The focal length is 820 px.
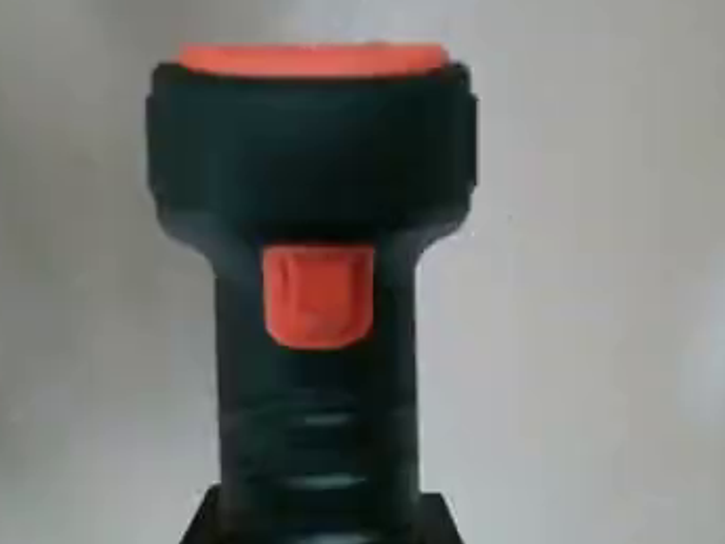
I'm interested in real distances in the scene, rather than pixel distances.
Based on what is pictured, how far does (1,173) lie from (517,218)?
0.773ft

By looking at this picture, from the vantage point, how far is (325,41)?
1.112ft

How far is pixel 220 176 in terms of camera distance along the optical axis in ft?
0.366

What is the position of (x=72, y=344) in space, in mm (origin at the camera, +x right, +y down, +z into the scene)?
(-146, 37, 416)

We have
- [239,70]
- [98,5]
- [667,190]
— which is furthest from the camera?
[667,190]

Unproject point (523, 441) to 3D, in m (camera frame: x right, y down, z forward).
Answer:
(0.098, 0.103, 0.497)

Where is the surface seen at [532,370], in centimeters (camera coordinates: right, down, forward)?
(9.6, 5.5, 46.0)

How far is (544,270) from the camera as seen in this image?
16.52 inches

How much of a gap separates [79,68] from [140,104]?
27 mm

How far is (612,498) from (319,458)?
0.477 m

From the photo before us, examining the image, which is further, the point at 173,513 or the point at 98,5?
the point at 173,513

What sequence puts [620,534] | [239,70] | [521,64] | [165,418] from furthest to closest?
1. [620,534]
2. [165,418]
3. [521,64]
4. [239,70]

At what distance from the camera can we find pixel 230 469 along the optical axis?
12.9cm

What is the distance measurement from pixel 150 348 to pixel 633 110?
26.4 centimetres

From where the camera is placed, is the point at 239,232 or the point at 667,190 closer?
the point at 239,232

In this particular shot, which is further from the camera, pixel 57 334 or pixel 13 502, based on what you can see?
pixel 13 502

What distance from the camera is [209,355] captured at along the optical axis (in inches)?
17.04

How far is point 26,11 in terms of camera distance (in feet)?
1.015

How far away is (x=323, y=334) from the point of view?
118mm

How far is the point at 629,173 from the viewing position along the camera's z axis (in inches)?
15.36

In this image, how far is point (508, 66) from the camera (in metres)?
0.348

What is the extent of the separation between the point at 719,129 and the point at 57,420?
14.56 inches

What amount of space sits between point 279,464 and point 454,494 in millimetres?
419
